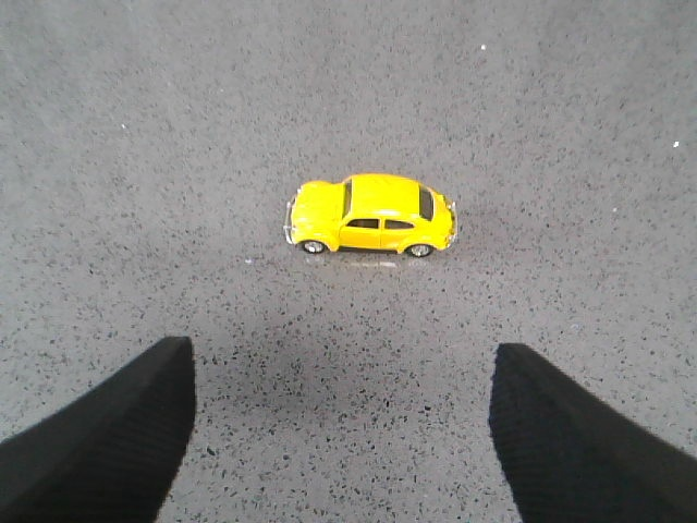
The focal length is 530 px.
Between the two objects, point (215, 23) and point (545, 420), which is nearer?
point (545, 420)

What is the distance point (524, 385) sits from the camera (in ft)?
0.33

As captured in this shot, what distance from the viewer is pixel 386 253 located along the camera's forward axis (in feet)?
1.16

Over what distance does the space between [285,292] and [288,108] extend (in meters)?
0.16

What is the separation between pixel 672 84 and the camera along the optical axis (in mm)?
435

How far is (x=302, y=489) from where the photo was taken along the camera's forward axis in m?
0.28

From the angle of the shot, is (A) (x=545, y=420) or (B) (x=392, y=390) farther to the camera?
(B) (x=392, y=390)

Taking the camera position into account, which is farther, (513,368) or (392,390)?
(392,390)

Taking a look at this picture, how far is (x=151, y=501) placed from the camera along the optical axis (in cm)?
9.6

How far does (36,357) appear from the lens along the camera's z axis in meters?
0.31

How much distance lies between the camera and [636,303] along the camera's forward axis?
0.33m

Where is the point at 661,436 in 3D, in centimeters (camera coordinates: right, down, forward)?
(16.9, 10.0, 28.8)

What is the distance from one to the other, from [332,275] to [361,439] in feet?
0.34

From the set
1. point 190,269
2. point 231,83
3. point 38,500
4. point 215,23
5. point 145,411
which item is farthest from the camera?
point 215,23

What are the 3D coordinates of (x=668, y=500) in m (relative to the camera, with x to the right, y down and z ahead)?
(0.037, 0.029, 0.062)

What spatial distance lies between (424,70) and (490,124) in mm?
78

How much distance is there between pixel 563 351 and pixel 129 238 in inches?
11.11

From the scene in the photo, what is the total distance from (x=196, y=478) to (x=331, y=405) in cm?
7.8

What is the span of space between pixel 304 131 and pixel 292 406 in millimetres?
210

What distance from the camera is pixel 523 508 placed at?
10.1 cm

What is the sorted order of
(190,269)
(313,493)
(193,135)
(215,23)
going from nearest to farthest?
(313,493) → (190,269) → (193,135) → (215,23)

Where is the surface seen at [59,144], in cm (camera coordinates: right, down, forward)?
(-21.3, -7.8, 40.3)

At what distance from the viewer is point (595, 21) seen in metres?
0.48
